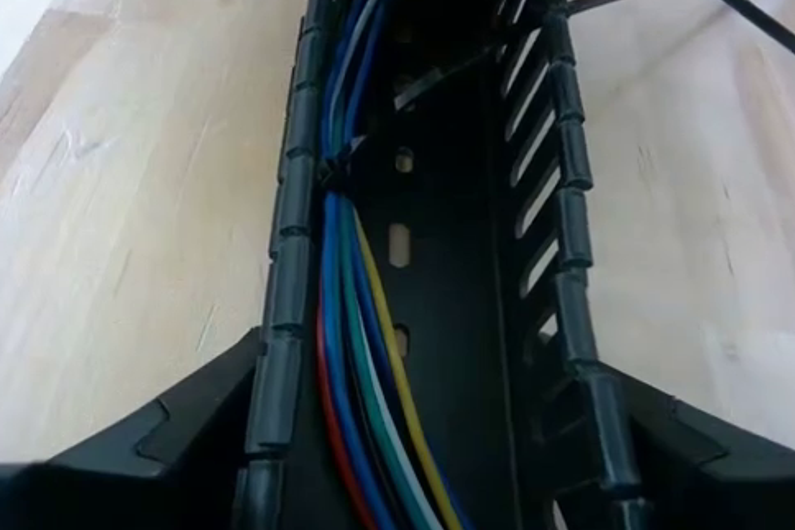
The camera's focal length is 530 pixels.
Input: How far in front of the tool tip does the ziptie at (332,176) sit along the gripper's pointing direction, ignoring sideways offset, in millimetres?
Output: 12 millimetres.
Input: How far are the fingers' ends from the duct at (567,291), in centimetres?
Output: 4 centimetres.
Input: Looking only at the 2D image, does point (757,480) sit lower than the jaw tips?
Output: Yes.
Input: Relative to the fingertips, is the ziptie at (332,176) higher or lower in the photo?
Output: Higher.
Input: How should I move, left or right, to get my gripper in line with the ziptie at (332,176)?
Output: Left.
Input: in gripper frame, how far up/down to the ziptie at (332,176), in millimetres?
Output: Up by 35 millimetres.
